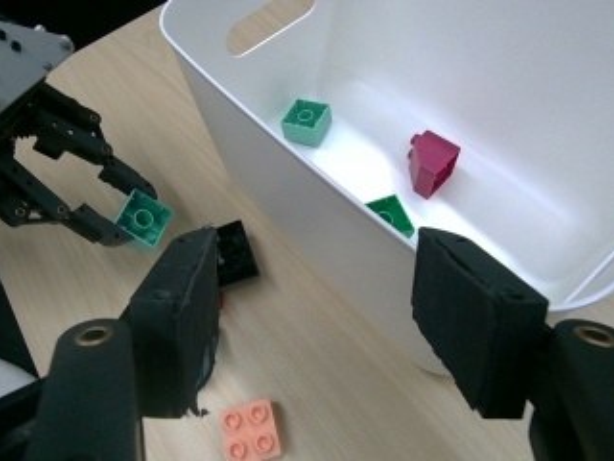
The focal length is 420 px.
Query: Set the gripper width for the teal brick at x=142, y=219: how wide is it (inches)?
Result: About 1.3 in.
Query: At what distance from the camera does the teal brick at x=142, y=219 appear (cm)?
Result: I'd estimate 29.6 cm.
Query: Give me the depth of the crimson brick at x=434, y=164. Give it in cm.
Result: I'd estimate 29.7 cm.
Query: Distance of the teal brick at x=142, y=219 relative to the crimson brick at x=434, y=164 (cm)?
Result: Just about 21.1 cm.
